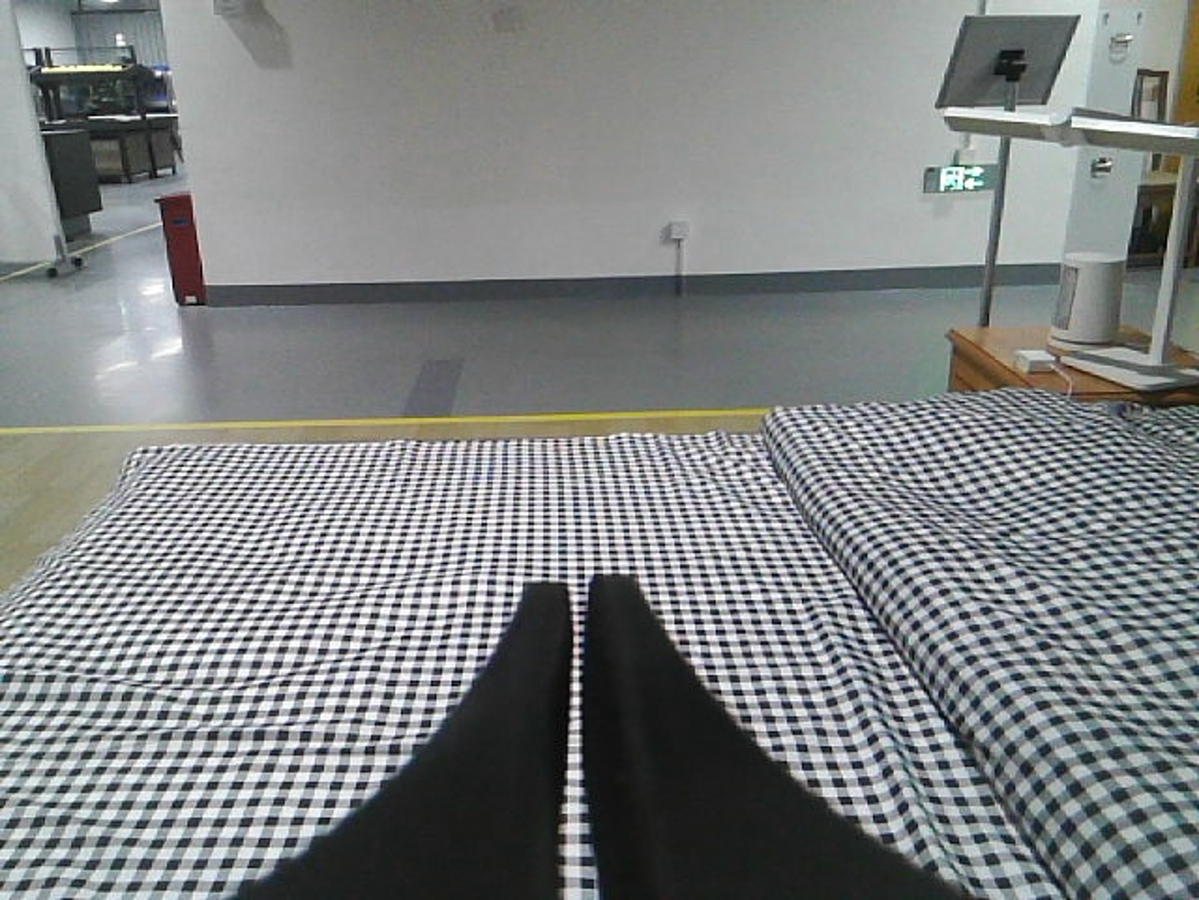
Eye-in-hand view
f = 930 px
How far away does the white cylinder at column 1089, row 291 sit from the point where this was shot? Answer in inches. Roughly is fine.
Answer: 73 inches
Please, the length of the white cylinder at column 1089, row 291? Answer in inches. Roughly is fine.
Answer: 7 inches
